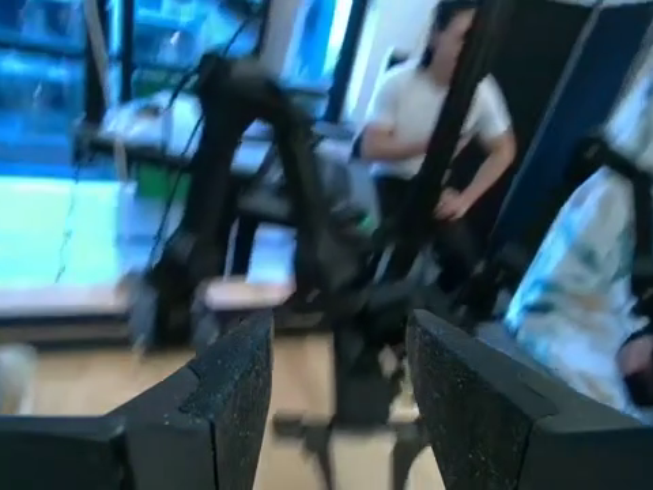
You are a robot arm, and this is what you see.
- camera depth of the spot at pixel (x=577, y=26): 70.6in.
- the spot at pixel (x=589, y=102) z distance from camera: 71.9in.
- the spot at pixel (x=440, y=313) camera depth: 18.0in.
